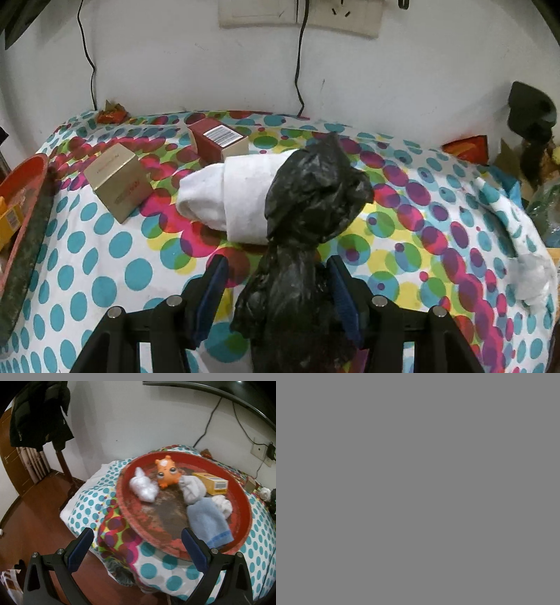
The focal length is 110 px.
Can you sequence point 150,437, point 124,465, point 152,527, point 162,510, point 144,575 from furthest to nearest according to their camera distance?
point 124,465 > point 150,437 > point 162,510 > point 152,527 > point 144,575

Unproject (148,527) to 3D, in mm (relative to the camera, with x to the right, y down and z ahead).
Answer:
(18, 49, 177)

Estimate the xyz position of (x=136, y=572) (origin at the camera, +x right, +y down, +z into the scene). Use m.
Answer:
(-0.002, 0.114, 0.132)

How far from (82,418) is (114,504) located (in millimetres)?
750

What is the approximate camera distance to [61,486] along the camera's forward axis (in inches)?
52.46

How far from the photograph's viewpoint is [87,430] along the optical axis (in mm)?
635

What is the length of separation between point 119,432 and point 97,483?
33.8 cm

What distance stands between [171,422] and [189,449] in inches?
6.29

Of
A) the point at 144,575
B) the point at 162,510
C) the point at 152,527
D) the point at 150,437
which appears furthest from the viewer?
the point at 150,437

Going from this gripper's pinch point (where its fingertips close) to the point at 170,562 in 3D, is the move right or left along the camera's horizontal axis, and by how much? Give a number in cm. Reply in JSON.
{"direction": "right", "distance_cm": 4.9}

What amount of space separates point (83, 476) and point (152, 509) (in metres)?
1.148

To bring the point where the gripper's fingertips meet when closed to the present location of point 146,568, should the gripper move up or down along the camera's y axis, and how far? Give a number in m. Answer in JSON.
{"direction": "down", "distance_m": 0.067}

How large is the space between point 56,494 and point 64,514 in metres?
1.201

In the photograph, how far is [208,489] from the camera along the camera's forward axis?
18.3cm

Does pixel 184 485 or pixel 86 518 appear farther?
pixel 86 518

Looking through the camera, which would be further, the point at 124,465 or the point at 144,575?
the point at 124,465

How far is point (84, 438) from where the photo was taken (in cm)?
70.6

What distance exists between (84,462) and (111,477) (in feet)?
1.972

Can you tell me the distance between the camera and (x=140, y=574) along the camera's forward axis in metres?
0.126

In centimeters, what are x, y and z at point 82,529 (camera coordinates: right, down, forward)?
(-19.3, 11.1, 32.8)

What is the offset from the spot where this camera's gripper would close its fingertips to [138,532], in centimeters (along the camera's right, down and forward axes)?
(0.1, 0.9, 0.0)

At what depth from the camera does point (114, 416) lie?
477mm

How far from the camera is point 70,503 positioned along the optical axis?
0.416 metres

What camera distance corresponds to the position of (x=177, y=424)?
1.229 ft

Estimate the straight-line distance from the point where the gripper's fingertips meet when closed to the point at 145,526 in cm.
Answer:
5.1

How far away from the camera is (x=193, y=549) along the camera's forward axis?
0.246 feet
